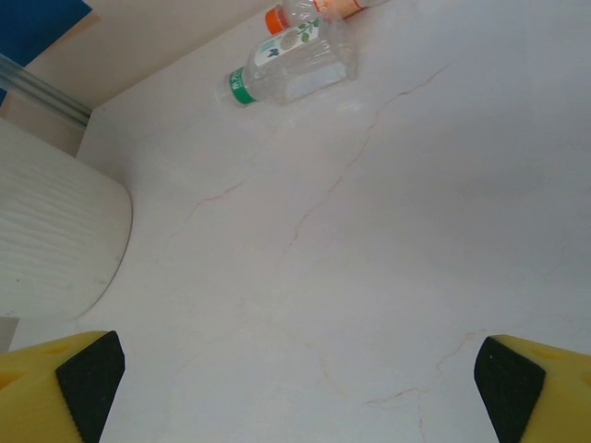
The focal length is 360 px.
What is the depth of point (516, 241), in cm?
23.2
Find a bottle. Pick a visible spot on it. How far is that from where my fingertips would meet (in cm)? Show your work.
Where the fingertips would meet: pixel (298, 351), depth: about 9.4 cm
Bottle: pixel (310, 57), depth: about 34.7 cm
Forward = object depth - fingertip depth = 34.7 - 9.4 = 25.3 cm
Right of the fingertips: about 1.5 cm
Down from the fingertips: about -19.1 cm
Distance = sqrt(forward^2 + right^2 + down^2) = sqrt(25.3^2 + 1.5^2 + (-19.1)^2) = 31.7 cm
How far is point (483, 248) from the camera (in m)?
0.242
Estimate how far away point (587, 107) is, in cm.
23.7
